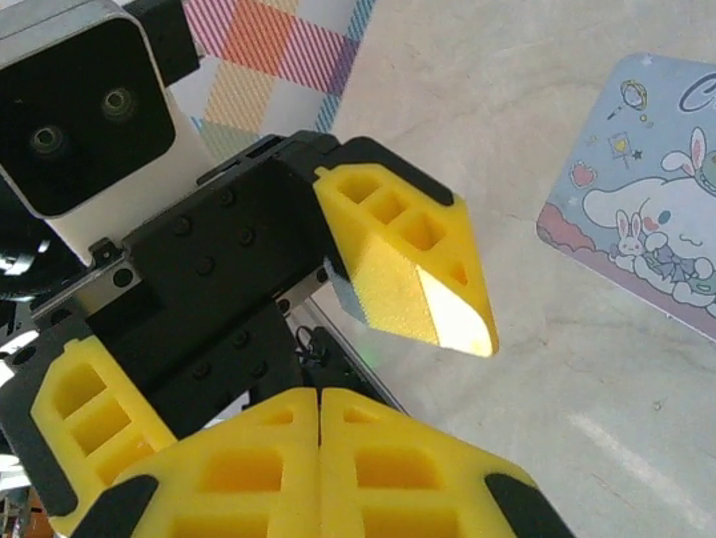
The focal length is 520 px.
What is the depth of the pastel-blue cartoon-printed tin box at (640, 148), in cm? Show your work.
Real size ≈ 14.2 cm
Opposite edges: (640, 55), (640, 294)
Size in pixels = 294 - 55 = 239 px
Distance from the camera = focal length × real size / size in pixels = 520 × 14.2 / 239 = 30.9 cm
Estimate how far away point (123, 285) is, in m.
0.153
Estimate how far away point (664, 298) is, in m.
0.281
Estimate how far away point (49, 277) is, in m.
0.224
